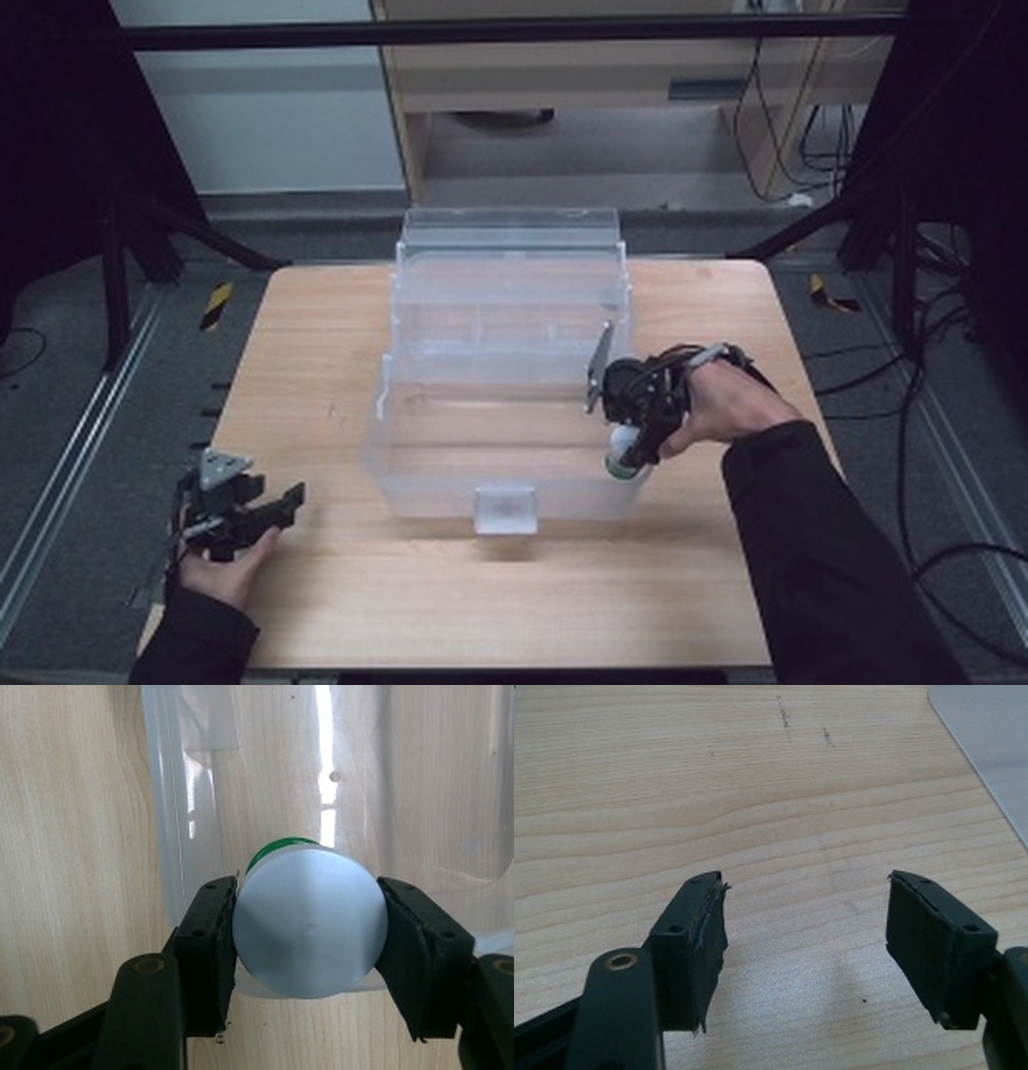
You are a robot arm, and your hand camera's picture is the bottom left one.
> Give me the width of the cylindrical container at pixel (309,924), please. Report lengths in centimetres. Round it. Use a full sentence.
Measured across, the cylindrical container at pixel (309,924) comes to 4 centimetres.
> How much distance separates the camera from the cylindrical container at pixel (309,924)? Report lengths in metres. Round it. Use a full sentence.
The z-distance from the camera to the cylindrical container at pixel (309,924) is 0.08 metres.
